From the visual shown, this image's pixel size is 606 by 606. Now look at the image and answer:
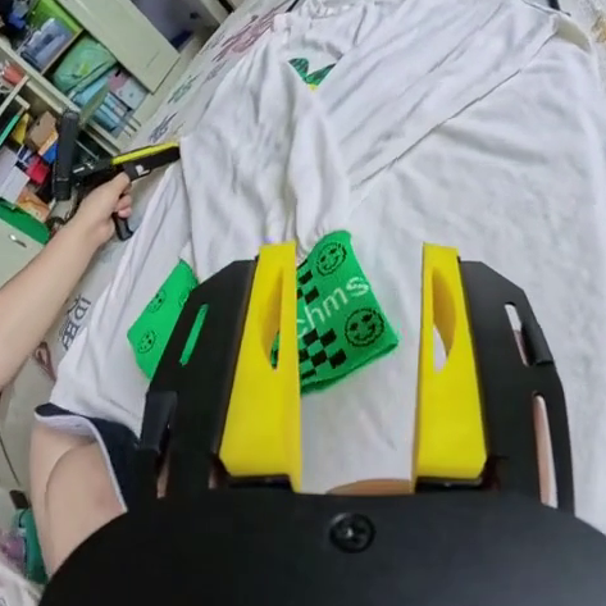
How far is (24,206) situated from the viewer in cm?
247.4

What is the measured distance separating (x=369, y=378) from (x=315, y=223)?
154 millimetres

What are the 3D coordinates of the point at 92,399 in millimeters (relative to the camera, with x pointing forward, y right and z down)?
(470, -301, 142)

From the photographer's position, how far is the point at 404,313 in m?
0.265

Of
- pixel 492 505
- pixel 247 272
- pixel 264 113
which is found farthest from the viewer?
pixel 264 113

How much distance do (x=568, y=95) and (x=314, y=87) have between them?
0.347m

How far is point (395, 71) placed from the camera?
0.364m

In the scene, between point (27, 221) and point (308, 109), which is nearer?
point (308, 109)

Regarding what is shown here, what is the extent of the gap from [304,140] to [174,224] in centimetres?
25.2

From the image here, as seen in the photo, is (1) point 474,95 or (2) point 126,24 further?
(2) point 126,24

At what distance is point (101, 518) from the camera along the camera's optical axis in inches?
11.31

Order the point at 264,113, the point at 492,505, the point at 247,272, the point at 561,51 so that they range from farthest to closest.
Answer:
1. the point at 264,113
2. the point at 561,51
3. the point at 247,272
4. the point at 492,505

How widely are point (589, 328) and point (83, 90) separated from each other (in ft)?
11.377

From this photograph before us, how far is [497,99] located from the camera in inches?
10.91

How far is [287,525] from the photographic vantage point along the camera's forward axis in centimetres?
5.1

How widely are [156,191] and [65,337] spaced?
0.348 meters

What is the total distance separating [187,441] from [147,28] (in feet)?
12.390

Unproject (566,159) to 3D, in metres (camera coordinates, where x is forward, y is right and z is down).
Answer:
(0.225, 0.211, -0.111)

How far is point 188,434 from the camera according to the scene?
71 millimetres

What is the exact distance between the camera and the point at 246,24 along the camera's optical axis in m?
0.962

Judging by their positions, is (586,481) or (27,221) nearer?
(586,481)

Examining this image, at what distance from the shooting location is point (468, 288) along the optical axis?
0.092 m

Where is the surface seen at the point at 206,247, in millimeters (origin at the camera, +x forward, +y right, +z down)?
(426, -116, -64)
